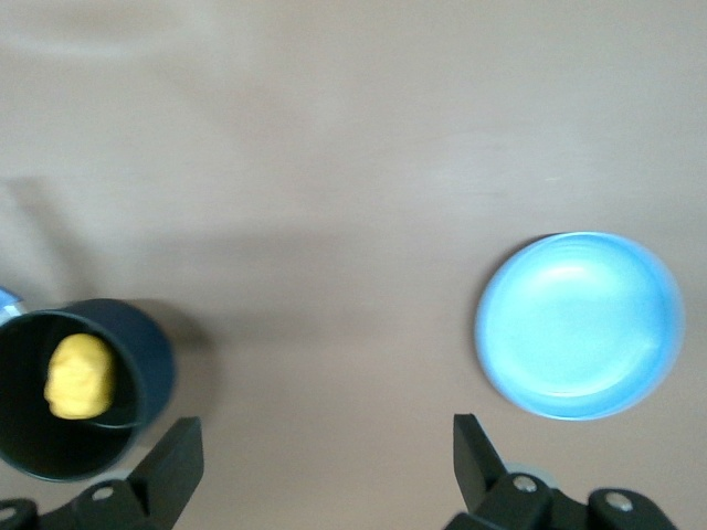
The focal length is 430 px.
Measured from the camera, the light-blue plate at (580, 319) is 45.1 centimetres away.
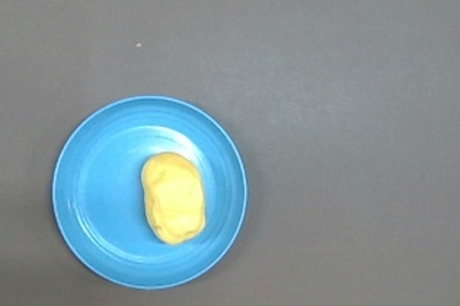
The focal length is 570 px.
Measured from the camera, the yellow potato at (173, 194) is 54.8 centimetres away.
